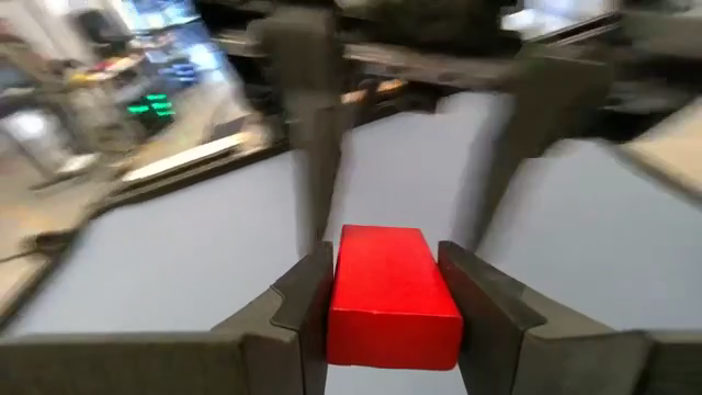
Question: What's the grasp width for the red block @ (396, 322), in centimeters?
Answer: about 2.9 cm

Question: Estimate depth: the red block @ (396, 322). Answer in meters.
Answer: about 0.081 m

